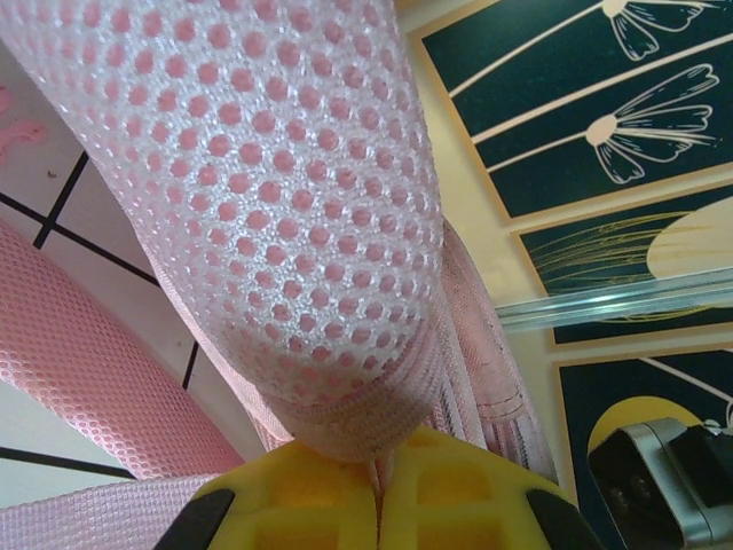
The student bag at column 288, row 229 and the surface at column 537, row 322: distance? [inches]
34 inches.
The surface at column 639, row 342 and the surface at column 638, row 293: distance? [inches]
3 inches.
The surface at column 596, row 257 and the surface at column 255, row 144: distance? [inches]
31 inches.
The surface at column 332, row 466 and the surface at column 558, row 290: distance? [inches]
33 inches.
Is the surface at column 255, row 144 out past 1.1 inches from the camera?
Yes.
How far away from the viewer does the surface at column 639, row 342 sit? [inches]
30 inches.
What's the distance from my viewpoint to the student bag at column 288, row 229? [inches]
2 inches.
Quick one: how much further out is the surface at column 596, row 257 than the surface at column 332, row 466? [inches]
26 inches.
